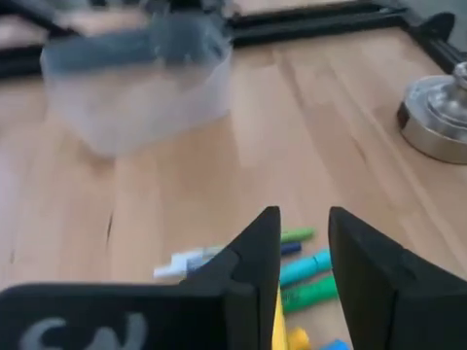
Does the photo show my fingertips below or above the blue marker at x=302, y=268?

above

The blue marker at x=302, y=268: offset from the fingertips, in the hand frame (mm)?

17 mm to the right, 115 mm down and 133 mm forward

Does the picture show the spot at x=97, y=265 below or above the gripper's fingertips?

below

